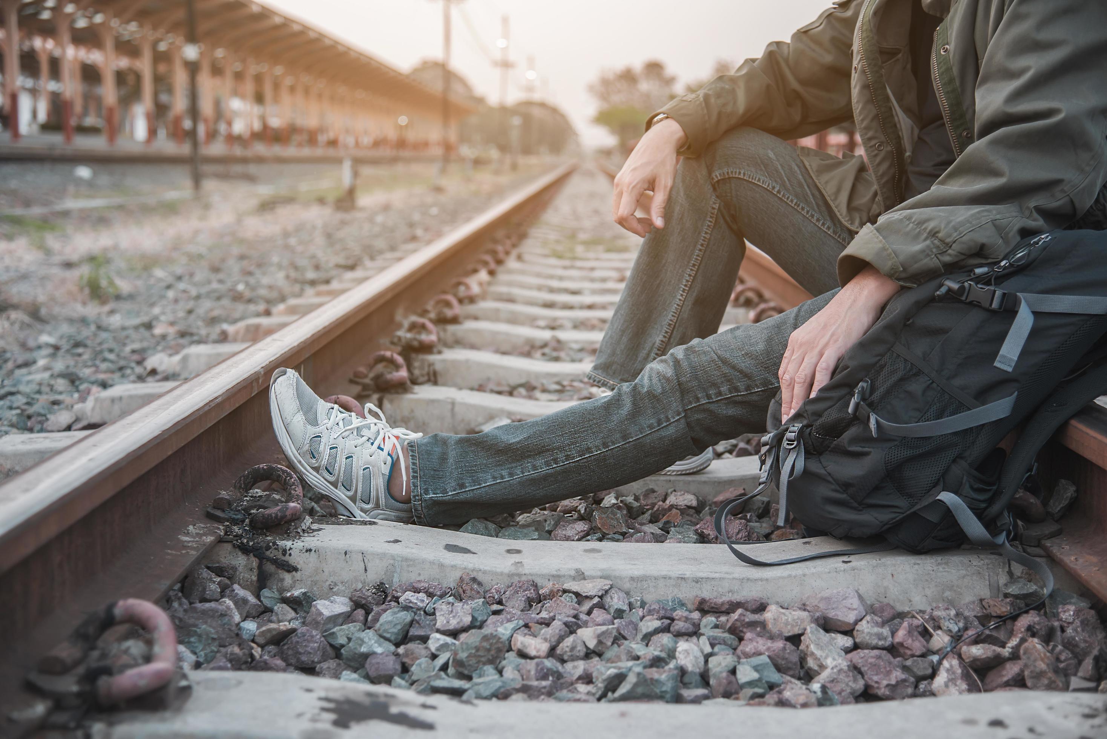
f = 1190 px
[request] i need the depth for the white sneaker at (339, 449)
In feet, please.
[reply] 5.7
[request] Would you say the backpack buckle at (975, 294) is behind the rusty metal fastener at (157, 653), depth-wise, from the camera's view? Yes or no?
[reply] Yes.
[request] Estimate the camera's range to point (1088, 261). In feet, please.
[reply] 4.8
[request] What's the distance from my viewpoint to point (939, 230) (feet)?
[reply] 4.8
